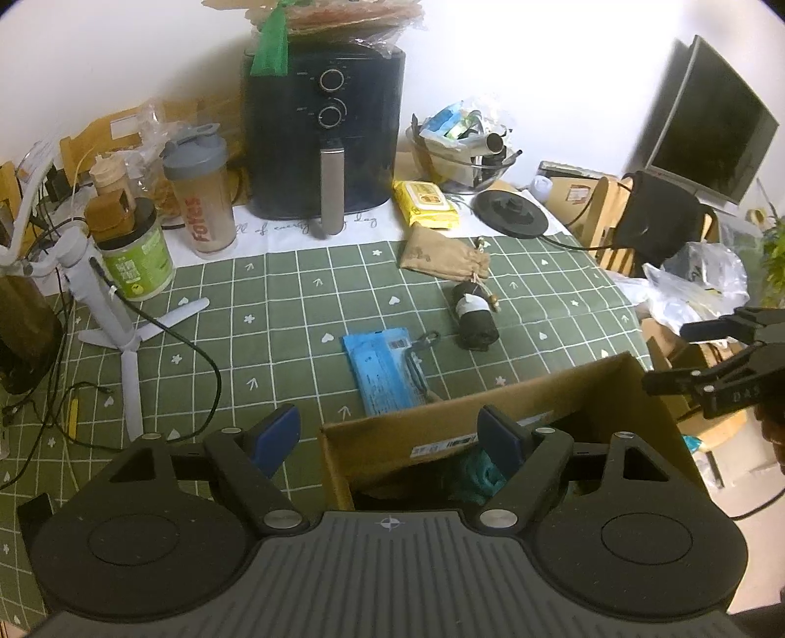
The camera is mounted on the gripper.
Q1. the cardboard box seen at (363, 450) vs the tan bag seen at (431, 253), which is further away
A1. The tan bag

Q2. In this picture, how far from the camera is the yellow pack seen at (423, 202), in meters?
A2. Roughly 0.586m

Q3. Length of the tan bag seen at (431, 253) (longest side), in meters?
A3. Roughly 0.128m

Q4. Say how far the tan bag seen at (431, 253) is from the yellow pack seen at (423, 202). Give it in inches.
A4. Roughly 4.7in

